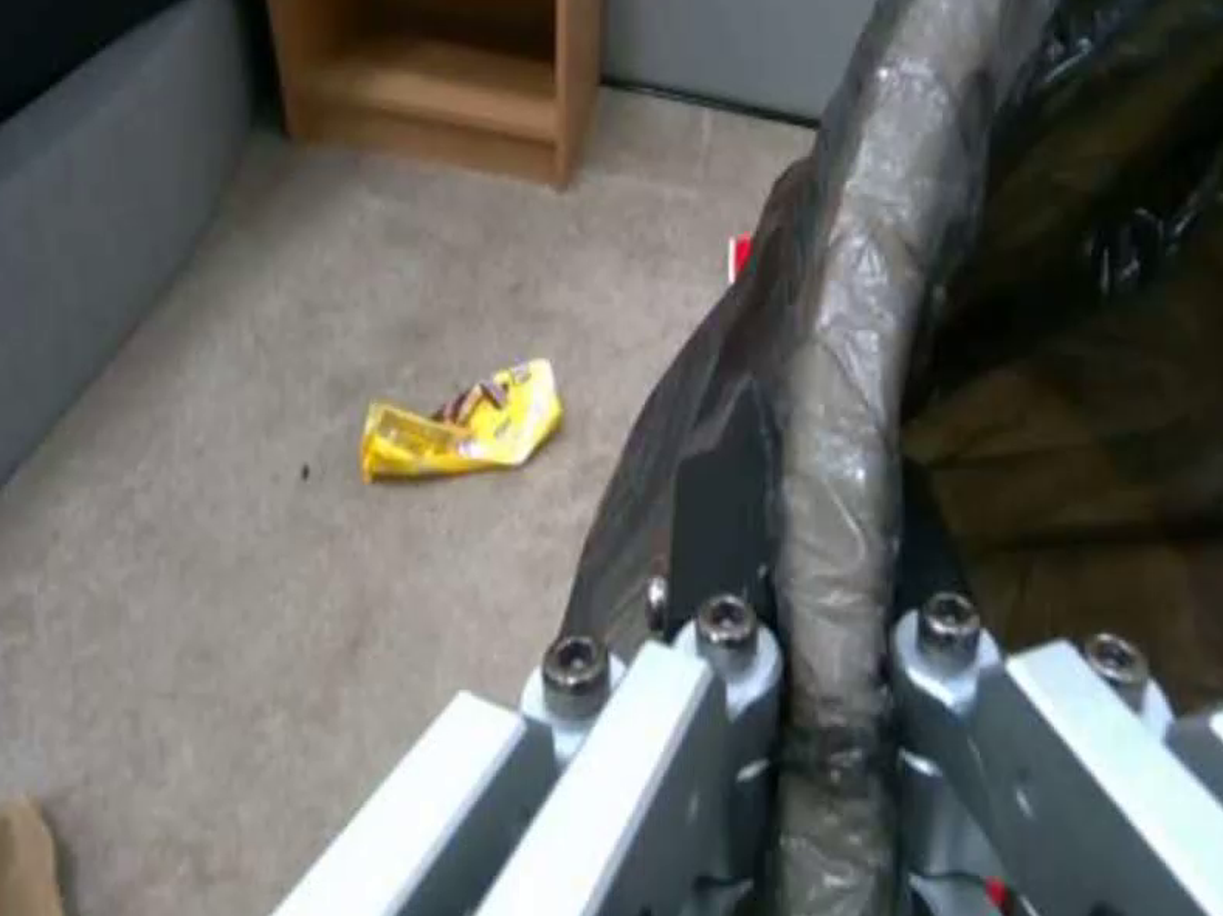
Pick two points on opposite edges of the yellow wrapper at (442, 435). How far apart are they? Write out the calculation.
True size ≈ 18.3 cm
Edge pixels: (361, 457), (560, 404)
Apparent size = √((560 − 361)² + (457 − 404)²) = 206 px
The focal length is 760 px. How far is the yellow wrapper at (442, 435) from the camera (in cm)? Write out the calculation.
Depth = focal length × true size ÷ apparent size = 760 × 18.3 ÷ 206 = 67.5 cm
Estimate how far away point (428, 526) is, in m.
0.671
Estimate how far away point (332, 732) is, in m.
0.547
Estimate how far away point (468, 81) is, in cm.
106.3
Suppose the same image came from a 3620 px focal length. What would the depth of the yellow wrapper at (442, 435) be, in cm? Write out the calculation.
Depth = focal length × true size ÷ apparent size = 3620 × 18.3 ÷ 206 = 321.6 cm
